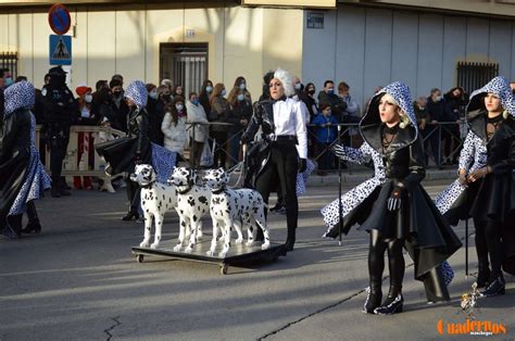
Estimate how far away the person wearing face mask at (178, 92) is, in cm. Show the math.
Opposite edges: (177, 84), (177, 98)
Real size ≈ 28.4 cm
Apparent size = 98 - 84 = 14 px
Focal length ≈ 950 px
Depth = focal length · real size / apparent size = 950 · 28.4 / 14 = 1927.1 cm
